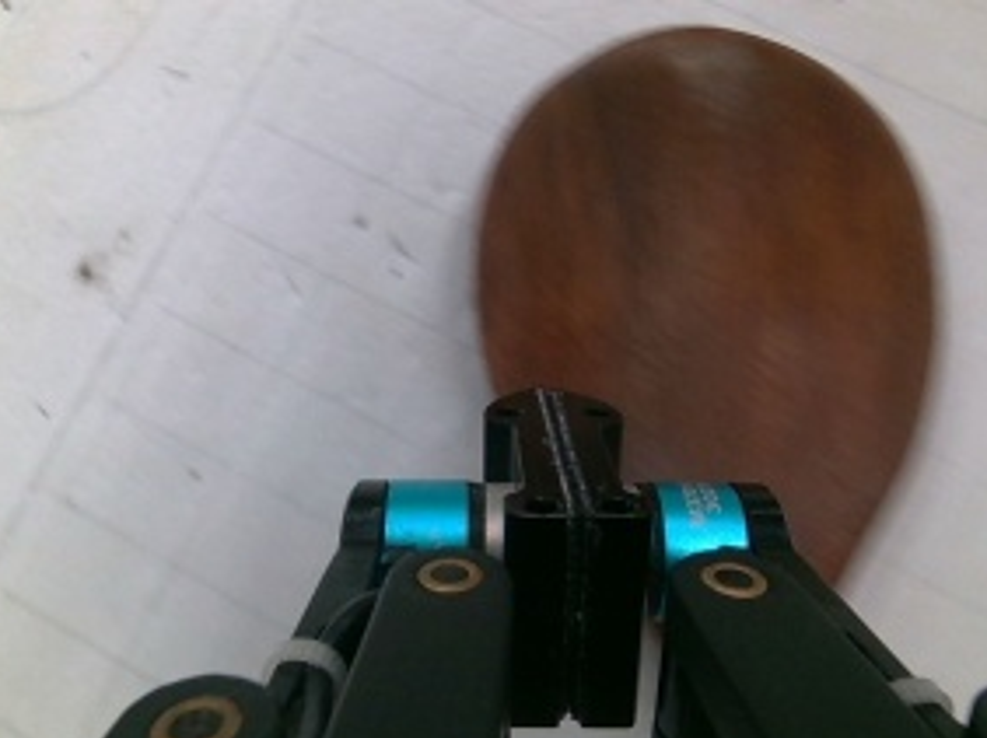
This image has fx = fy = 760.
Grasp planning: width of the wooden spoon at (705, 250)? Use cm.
About 8.0 cm
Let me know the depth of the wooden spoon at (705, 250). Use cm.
About 11.6 cm
